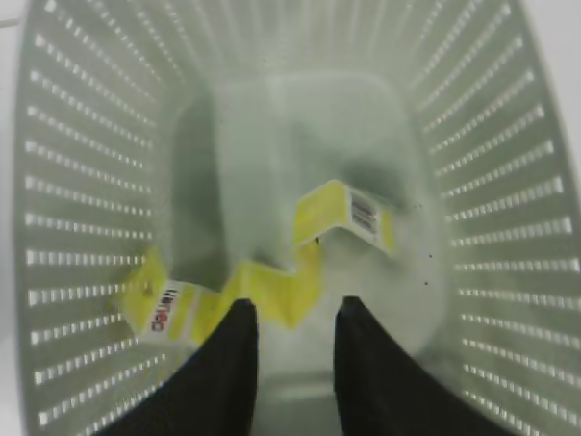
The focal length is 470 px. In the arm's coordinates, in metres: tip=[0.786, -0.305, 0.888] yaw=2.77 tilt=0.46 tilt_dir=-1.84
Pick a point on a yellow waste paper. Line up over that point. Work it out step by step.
Yellow waste paper: at (268, 288)
Spot straight below the gripper: (300, 277)
Offset right in the picture ≈ -0.013 m
Offset up in the picture ≈ -0.004 m
Picture right, in the arm's axes = (cos(yaw), sin(yaw)) = (cos(2.77), sin(2.77)) = (-0.932, 0.363)
Picture up, in the arm's axes = (-sin(yaw), cos(yaw)) = (-0.363, -0.932)
Move = offset right * picture right + offset up * picture up = -0.013 * (-0.932, 0.363) + (-0.004) * (-0.363, -0.932) = (0.014, -0.001) m
Goal = tip + move = (0.786, -0.305) + (0.014, -0.001) = (0.800, -0.306) m
Length of the move = sqrt(0.014^2 + (-0.001)^2) = 0.014 m
Already lined up (within 0.02 m)? 0.014 < 0.02, so yes
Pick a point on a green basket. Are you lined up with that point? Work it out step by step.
Green basket: at (85, 193)
Spot straight below the gripper: (300, 277)
Offset right in the picture ≈ -0.079 m
Offset up in the picture ≈ 0.035 m
Picture right, in the arm's axes = (cos(yaw), sin(yaw)) = (cos(2.77), sin(2.77)) = (-0.932, 0.363)
Picture up, in the arm's axes = (-sin(yaw), cos(yaw)) = (-0.363, -0.932)
Move = offset right * picture right + offset up * picture up = -0.079 * (-0.932, 0.363) + 0.035 * (-0.363, -0.932) = (0.061, -0.061) m
Goal = tip + move = (0.786, -0.305) + (0.061, -0.061) = (0.847, -0.366) m
Length of the move = sqrt(0.061^2 + (-0.061)^2) = 0.086 m
Lined up (within 0.02 m)? 0.086 >= 0.02, so no
